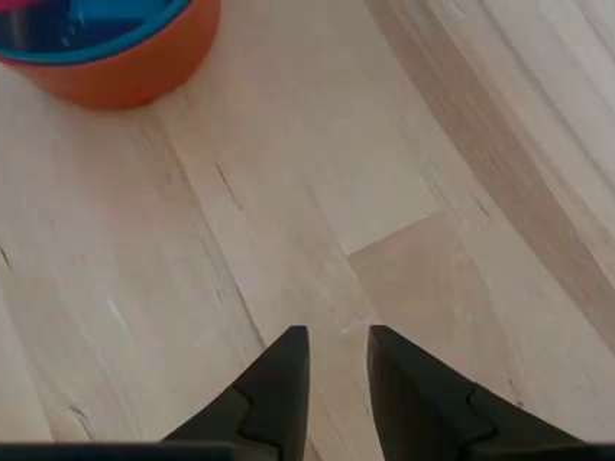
The distance from the fingertips to the orange bowl near (119, 81) is 0.150 m.
